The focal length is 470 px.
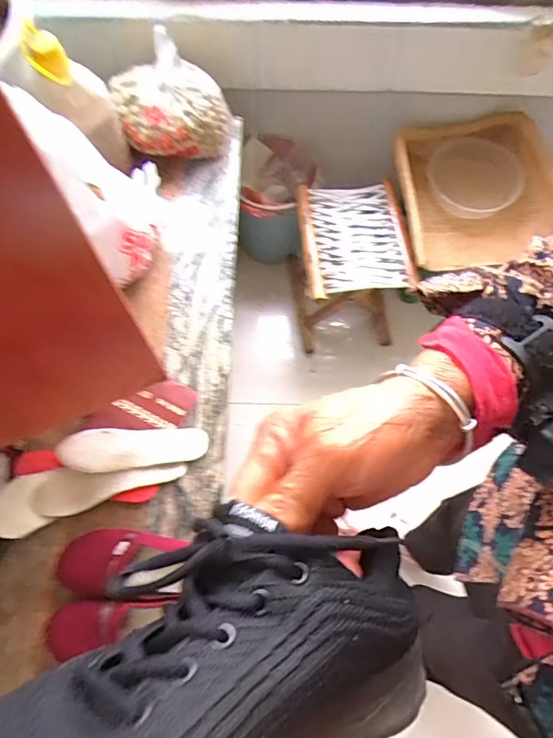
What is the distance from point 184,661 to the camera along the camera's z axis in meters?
0.160

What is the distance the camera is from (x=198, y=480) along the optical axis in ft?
2.452

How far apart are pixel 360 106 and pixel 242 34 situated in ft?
1.168

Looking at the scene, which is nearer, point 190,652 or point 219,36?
point 190,652

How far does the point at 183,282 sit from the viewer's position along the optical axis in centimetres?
88.6

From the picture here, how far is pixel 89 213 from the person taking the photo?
72.3 centimetres

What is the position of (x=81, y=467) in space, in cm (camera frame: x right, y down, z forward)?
(-30.1, 15.2, 73.0)

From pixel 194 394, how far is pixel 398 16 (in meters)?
0.943

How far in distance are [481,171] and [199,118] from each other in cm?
81.5

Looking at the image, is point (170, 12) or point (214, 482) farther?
point (170, 12)

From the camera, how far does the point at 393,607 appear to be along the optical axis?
0.211 metres

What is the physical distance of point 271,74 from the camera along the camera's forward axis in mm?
1137

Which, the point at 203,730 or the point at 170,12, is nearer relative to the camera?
the point at 203,730

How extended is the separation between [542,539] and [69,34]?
1.207m

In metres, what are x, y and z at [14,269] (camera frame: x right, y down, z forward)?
(-0.233, -0.088, 0.423)

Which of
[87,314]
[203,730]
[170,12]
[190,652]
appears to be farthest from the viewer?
[170,12]

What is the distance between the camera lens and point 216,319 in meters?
0.859

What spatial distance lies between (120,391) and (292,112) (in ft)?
2.993

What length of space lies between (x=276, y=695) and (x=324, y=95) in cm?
127.5

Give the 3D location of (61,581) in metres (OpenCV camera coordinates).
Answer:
(-0.302, 0.299, 0.665)

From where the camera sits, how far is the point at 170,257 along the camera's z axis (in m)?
0.899

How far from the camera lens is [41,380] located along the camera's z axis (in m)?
0.585

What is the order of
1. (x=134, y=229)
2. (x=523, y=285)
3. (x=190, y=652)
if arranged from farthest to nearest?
(x=134, y=229) > (x=523, y=285) > (x=190, y=652)
